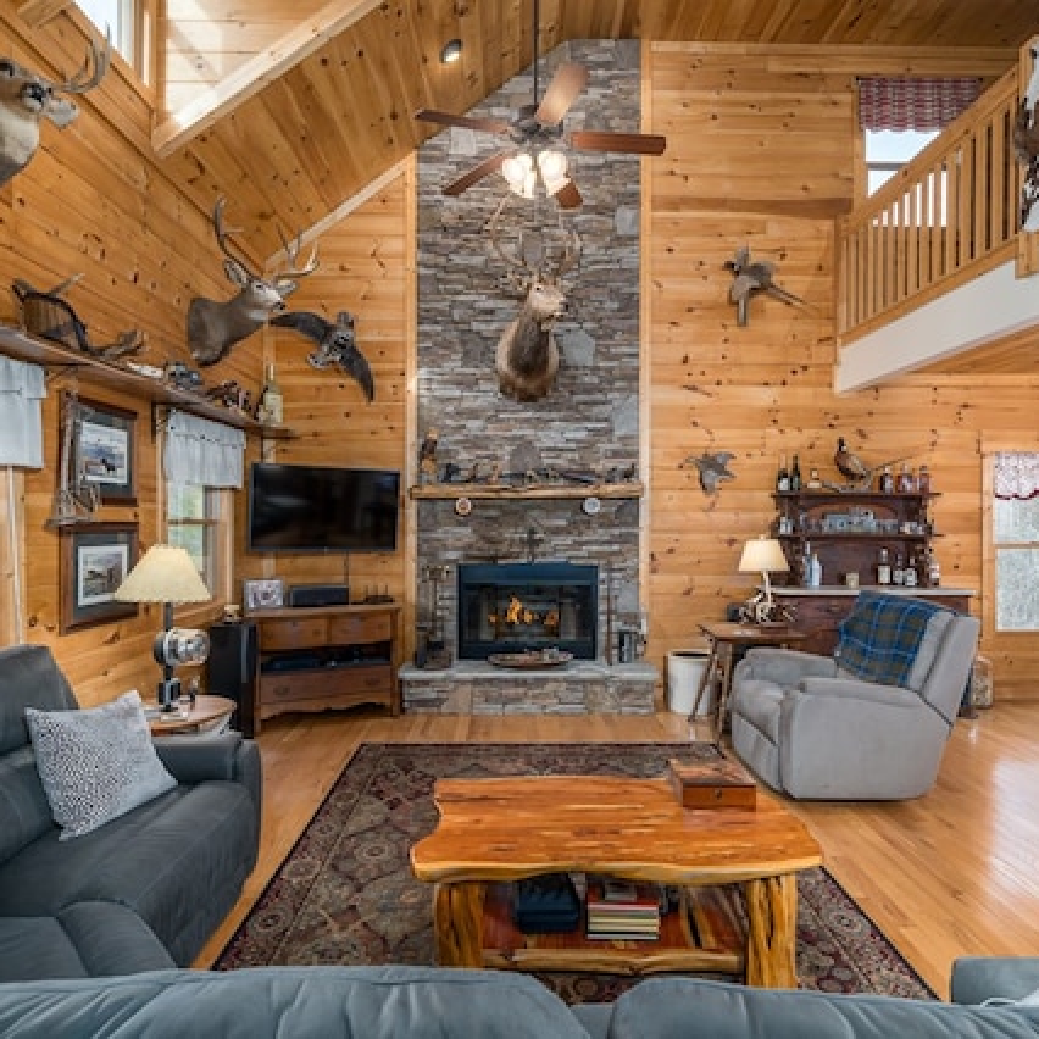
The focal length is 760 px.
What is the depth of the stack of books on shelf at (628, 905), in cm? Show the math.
Endpoints: (585, 907), (662, 907)
Actual size ≈ 22.6 cm
Apparent size = 662 - 585 = 77 px
Depth = focal length · actual size / apparent size = 760 · 22.6 / 77 = 223.1 cm
